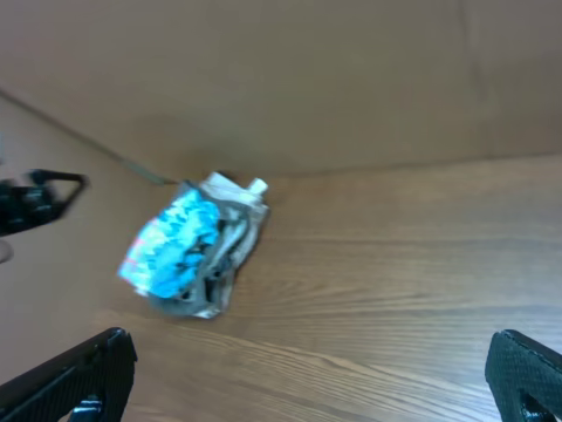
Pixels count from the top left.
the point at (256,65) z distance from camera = 58.0 centimetres
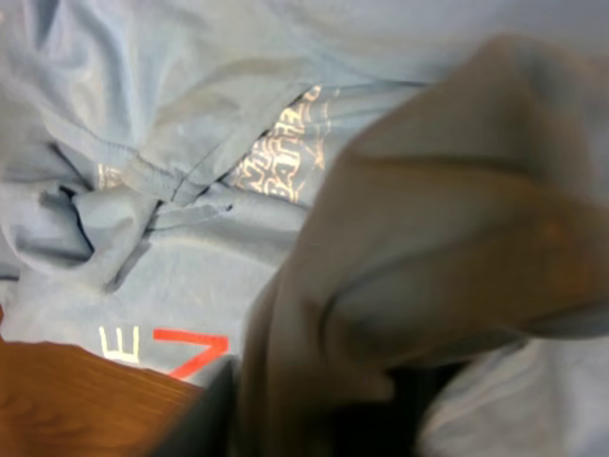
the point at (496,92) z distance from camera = 15.7 centimetres
